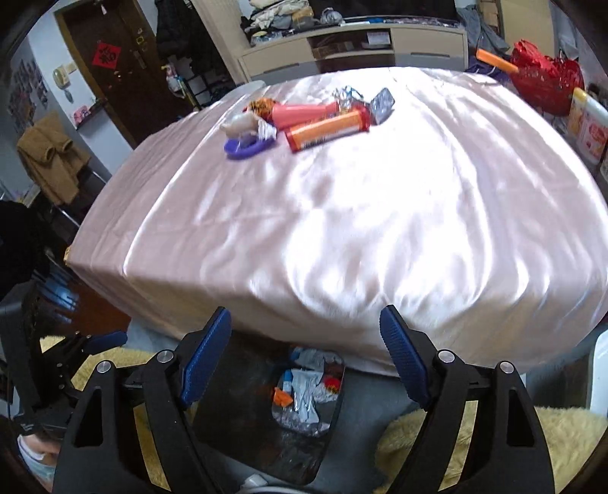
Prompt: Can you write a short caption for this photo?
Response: Gripper arms with blue pads reach towards a cloth-covered table in a cluttered room.

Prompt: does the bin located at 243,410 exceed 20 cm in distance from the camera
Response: yes

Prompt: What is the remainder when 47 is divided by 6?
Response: 5

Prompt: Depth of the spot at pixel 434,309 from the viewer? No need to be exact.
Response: 13 cm

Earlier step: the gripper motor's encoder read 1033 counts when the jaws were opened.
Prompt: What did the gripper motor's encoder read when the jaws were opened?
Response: It read 1033 counts.

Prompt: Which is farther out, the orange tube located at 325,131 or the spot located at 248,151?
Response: the spot located at 248,151

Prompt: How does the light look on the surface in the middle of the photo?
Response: It is bright, with glossy white highlights along the folds of the cloth.

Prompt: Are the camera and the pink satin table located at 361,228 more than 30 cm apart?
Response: no

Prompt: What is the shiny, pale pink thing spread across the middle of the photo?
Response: A satin tablecloth

